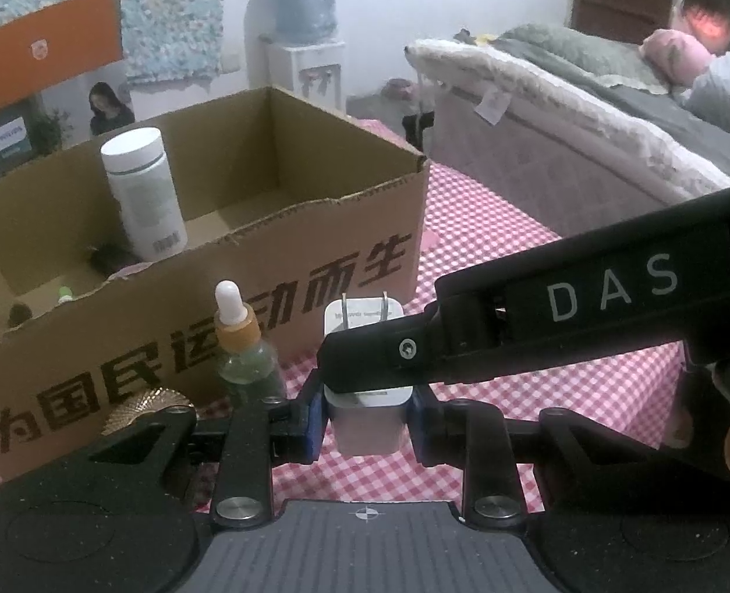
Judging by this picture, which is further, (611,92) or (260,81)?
(260,81)

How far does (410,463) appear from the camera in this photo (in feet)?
0.694

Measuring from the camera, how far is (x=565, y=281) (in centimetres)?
6.3

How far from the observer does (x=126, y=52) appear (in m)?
1.263

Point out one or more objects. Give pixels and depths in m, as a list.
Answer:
- white charger plug (366, 417): 0.122 m

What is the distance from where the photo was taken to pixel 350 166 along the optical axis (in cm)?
29.4

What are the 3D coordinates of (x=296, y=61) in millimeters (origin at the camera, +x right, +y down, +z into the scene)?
(-262, -886, 1470)

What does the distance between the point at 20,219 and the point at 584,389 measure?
1.408 ft

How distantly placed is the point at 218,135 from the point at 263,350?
23.3 cm

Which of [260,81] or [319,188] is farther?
[260,81]

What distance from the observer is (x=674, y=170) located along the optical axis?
0.410 m

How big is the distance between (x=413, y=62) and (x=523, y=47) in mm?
214

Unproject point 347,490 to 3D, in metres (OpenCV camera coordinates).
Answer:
(-0.009, 0.095, 0.200)

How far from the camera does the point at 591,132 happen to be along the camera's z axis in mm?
496

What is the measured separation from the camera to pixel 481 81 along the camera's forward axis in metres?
0.623

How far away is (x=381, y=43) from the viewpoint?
5.876ft

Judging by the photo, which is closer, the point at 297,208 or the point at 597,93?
the point at 297,208

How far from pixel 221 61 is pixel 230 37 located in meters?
0.105
